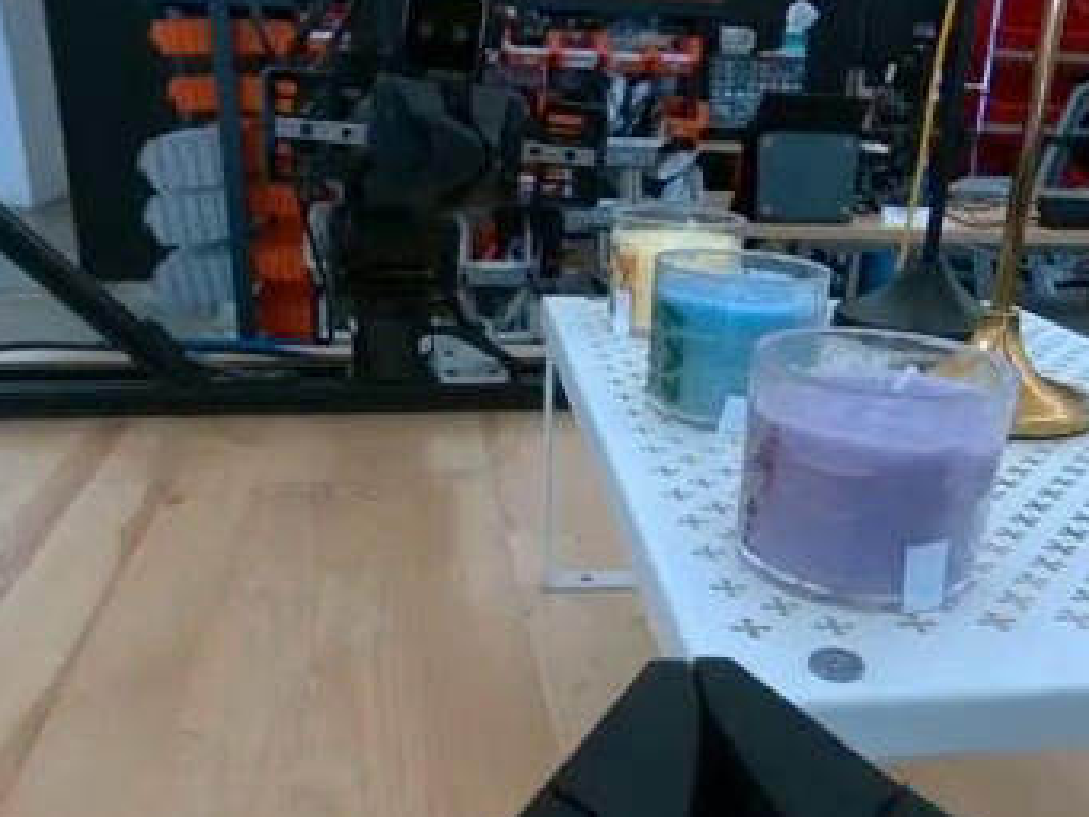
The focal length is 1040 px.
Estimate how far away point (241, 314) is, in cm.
293.8
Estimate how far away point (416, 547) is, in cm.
53.7
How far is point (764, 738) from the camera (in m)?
0.084
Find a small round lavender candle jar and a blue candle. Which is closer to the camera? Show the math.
Small round lavender candle jar: at (883, 406), depth ≈ 18.8 cm
Blue candle: at (732, 295), depth ≈ 28.7 cm
Compare the depths: 18.8 < 28.7
Closer: small round lavender candle jar
